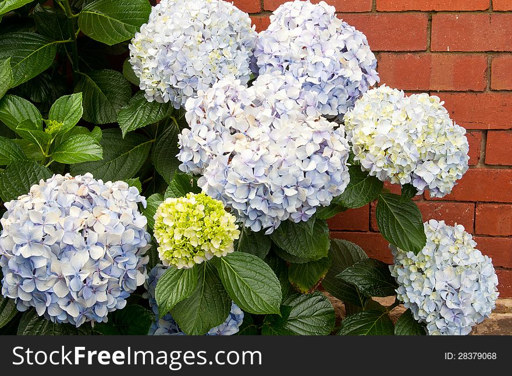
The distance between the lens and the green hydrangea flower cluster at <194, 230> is 1.05 m.
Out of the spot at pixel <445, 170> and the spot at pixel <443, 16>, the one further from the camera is the spot at pixel <443, 16>.
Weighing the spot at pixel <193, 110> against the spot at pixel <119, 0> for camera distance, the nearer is the spot at pixel <193, 110>.
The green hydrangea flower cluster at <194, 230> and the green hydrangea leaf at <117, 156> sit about 0.42 m from each other.
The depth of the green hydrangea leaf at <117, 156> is 1.42 m.
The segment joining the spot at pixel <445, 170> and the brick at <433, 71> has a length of 0.45 m.
